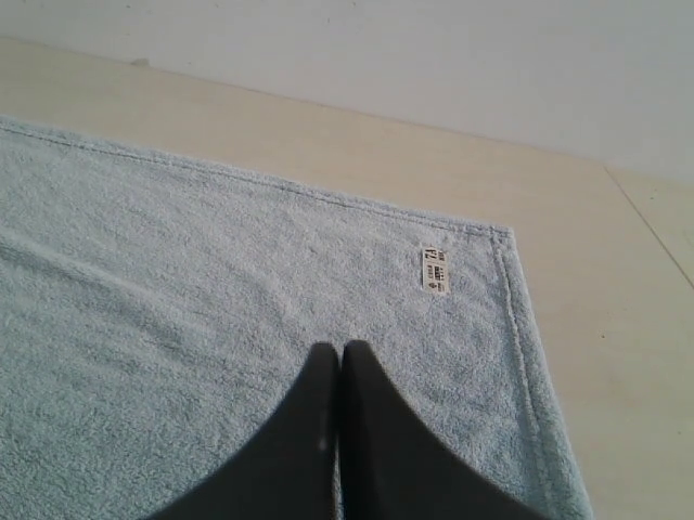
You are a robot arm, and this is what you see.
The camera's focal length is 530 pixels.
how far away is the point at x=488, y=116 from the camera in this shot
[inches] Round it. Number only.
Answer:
26
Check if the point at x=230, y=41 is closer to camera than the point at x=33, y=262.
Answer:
No
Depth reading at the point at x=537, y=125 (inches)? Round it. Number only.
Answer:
26
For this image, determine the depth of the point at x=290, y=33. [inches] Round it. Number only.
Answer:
24
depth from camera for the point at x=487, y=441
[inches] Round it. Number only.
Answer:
12
